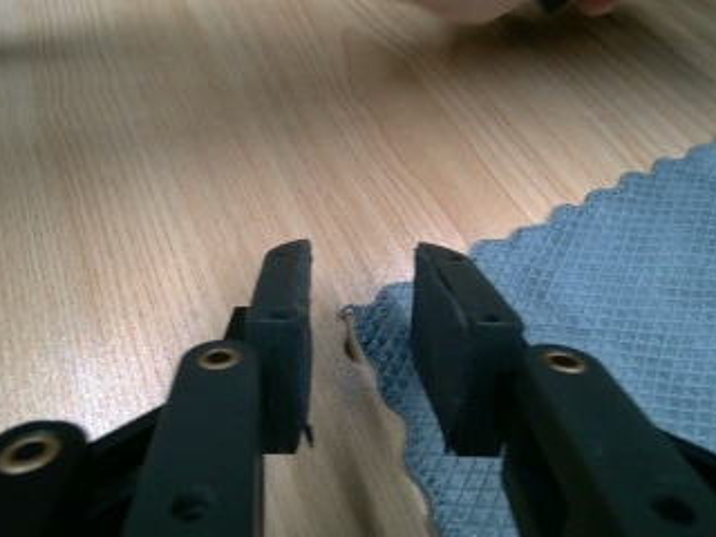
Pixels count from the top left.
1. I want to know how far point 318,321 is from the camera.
From the lens, point 318,321 is about 11.3 cm away.
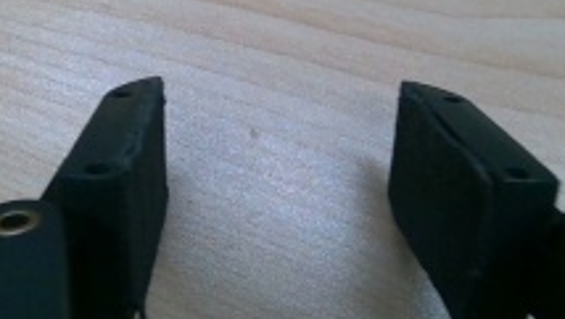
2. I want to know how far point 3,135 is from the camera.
From the lens, point 3,135 is about 11.0 cm away.
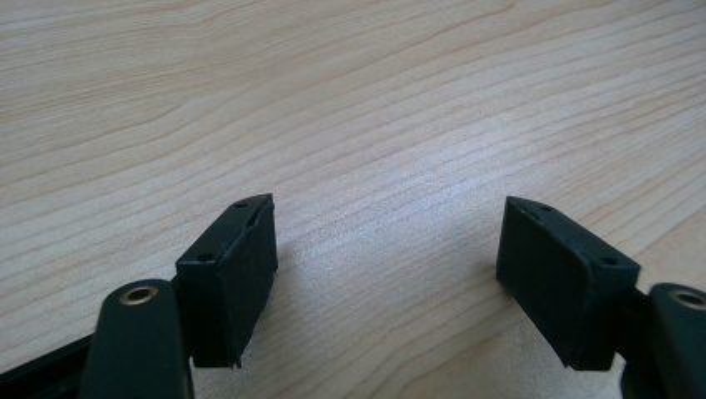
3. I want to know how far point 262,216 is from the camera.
From the lens, point 262,216 is about 8.5 cm away.
